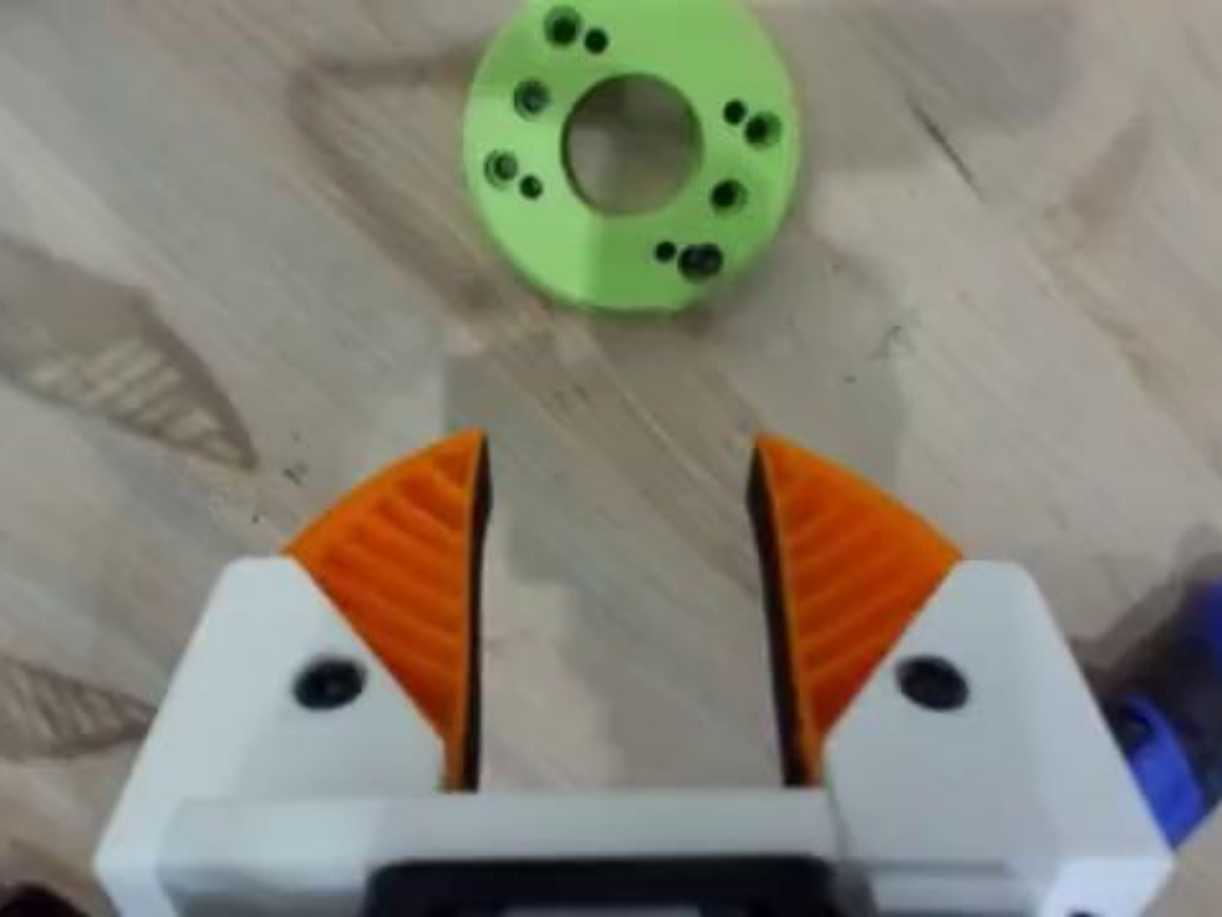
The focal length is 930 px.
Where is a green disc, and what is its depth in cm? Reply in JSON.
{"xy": [622, 263], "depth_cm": 25.4}
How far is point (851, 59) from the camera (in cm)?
25.5
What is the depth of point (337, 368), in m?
0.283
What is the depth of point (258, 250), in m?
0.271
